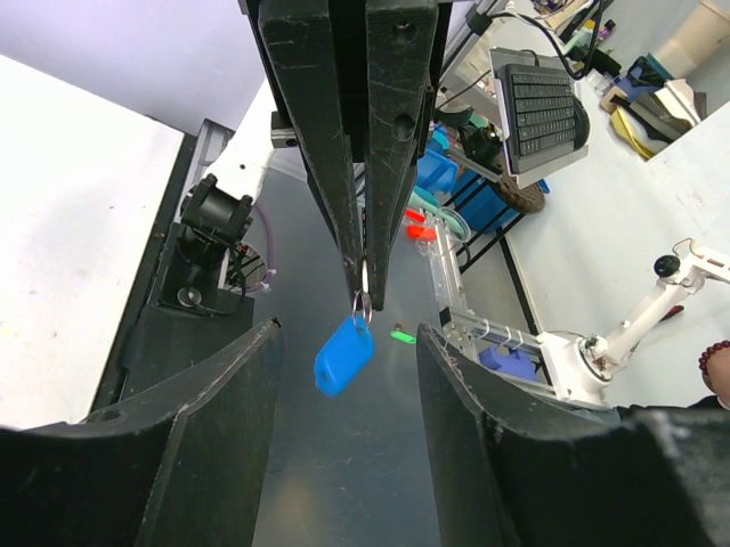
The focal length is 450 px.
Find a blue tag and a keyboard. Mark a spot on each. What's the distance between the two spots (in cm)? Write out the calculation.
Blue tag: pixel (348, 350), depth: about 19.0 cm
Keyboard: pixel (538, 94), depth: about 67.2 cm
Difference in the image plane: about 41.2 cm
Depth difference = 67.2 - 19.0 = 48.2 cm
Total distance = sqrt(difference in the image plane^2 + depth difference^2) = sqrt(41.2^2 + 48.2^2) = 63.4 cm
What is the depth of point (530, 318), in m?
2.596
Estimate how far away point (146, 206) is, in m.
0.639
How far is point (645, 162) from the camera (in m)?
2.275
